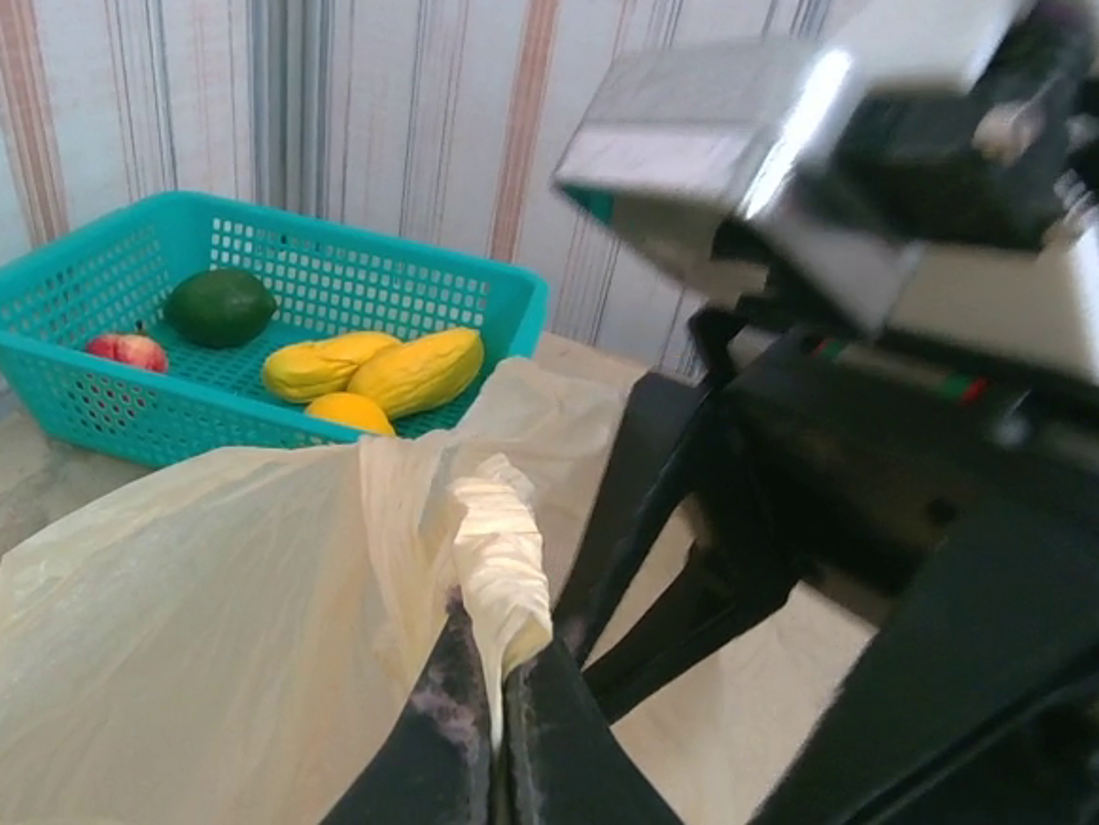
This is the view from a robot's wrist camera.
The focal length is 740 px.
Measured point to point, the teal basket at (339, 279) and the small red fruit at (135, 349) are 17.8cm apart.
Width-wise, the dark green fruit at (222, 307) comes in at 8.8cm.
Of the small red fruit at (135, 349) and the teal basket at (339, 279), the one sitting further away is the teal basket.
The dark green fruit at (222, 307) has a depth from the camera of 59.6cm.
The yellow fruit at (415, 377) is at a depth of 55.6cm.
